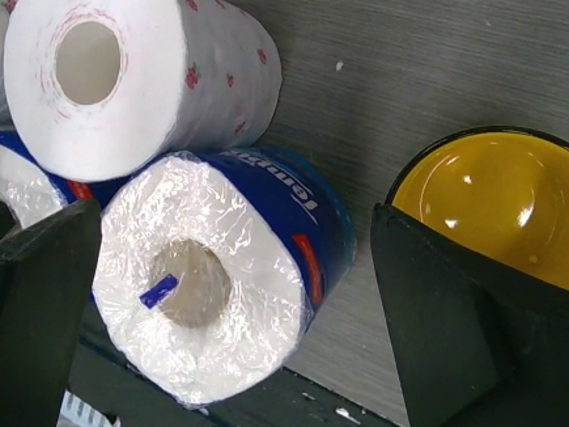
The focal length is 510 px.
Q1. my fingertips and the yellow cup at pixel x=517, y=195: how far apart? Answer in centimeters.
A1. Looks like 18.3 centimetres.

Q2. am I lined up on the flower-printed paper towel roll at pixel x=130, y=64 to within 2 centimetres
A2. No.

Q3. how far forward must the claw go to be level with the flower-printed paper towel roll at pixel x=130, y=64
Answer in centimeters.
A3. Something like 9.2 centimetres.

